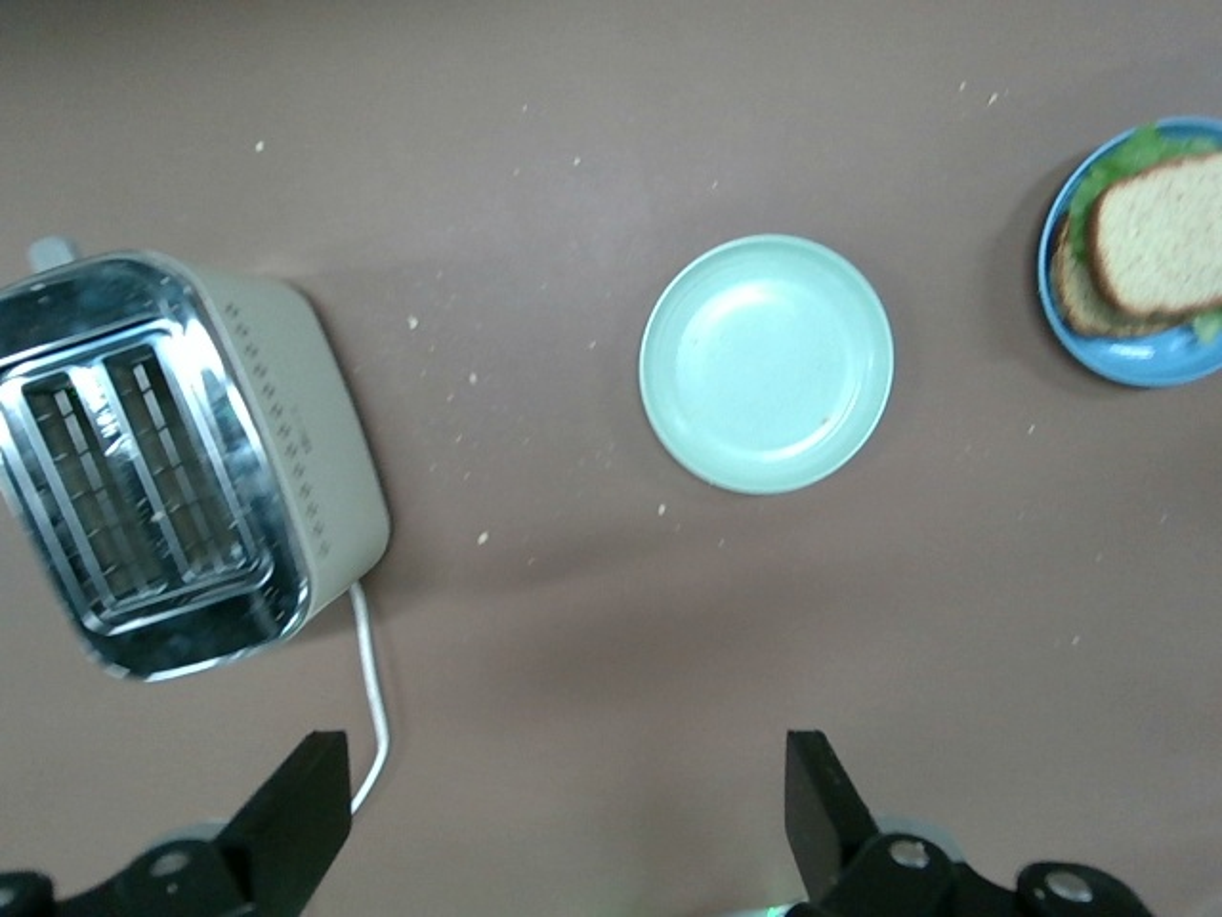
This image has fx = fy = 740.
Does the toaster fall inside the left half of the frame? yes
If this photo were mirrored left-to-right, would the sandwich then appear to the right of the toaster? no
